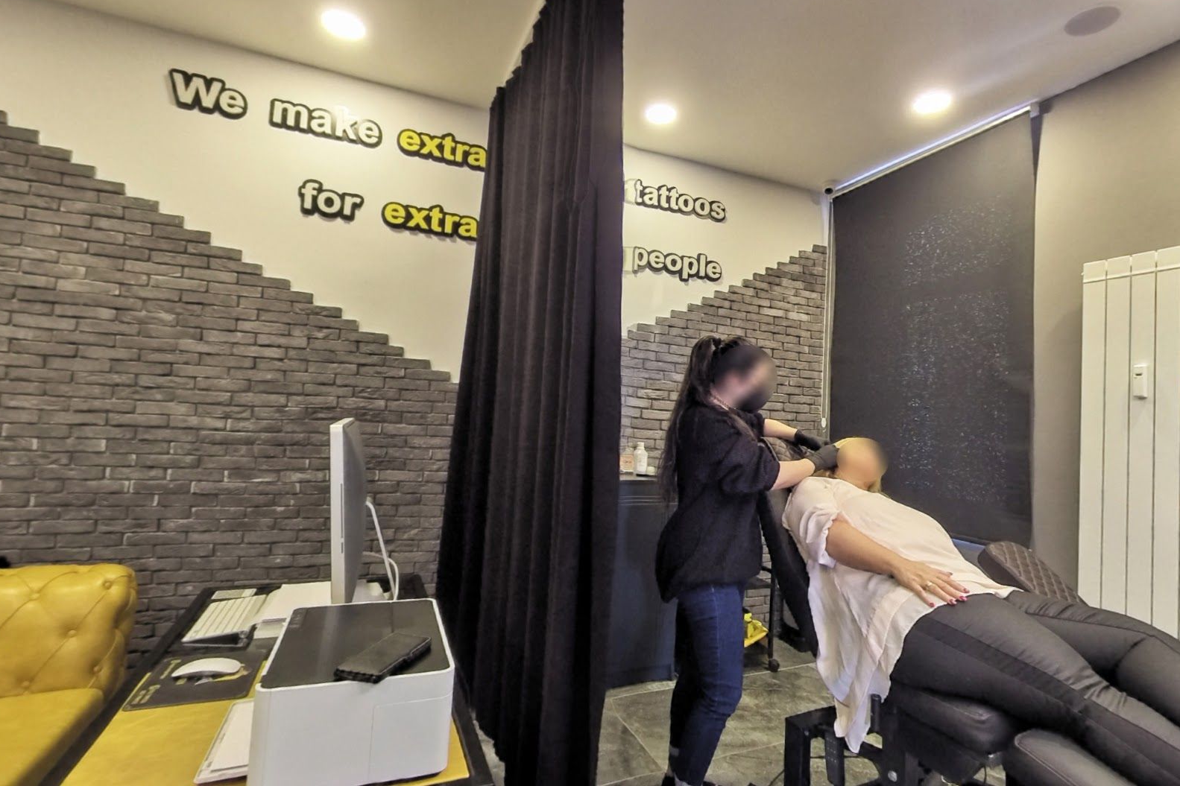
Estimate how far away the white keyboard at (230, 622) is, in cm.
173.5
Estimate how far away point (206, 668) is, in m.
1.408
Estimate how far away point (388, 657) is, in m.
1.021
